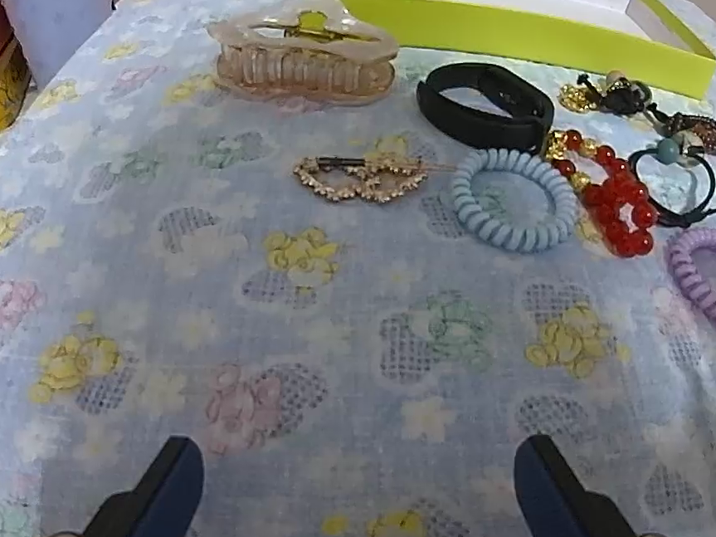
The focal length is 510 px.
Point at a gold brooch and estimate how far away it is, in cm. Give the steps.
Pixel: (374, 181)
Opposite edges: (297, 178), (422, 182)
Span in the image = sqrt((422 - 297)**2 + (182 - 178)**2) = 125 px
Physical span ~ 4.9 cm
Depth = focal length * physical span / span in the image = 510 * 4.9 / 125 = 20.0 cm
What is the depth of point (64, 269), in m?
0.17
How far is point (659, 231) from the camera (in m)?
0.19
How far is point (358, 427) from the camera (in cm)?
13.8
